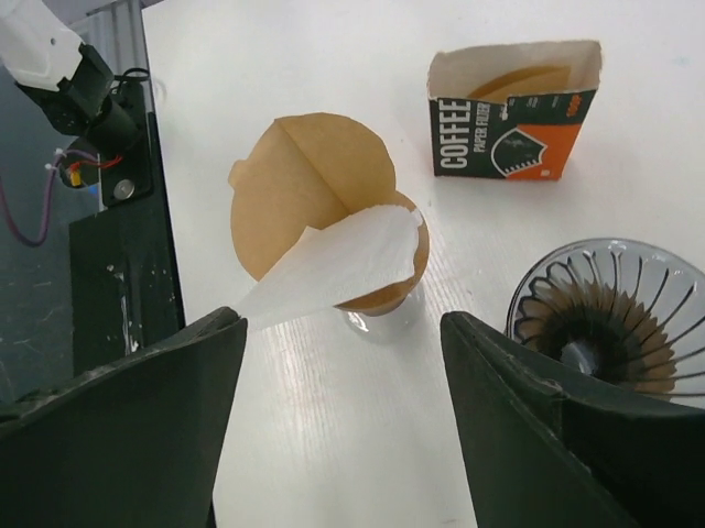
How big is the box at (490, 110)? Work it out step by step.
Real size ≈ 13.0 cm
Edges: (430, 110), (587, 110)
Apparent size = 587 - 430 = 157 px
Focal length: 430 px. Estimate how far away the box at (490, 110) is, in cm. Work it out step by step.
Distance = focal length * real size / apparent size = 430 * 13.0 / 157 = 35.6 cm
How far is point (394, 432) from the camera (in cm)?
40.3
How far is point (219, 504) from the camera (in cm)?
41.2
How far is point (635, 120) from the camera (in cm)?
46.5
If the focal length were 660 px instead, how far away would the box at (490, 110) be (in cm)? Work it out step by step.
Distance = focal length * real size / apparent size = 660 * 13.0 / 157 = 54.6 cm
